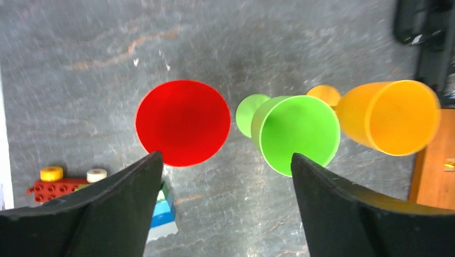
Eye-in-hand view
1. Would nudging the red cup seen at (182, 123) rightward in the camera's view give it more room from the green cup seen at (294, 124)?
No.
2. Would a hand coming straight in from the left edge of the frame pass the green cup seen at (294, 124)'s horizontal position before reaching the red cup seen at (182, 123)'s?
No.
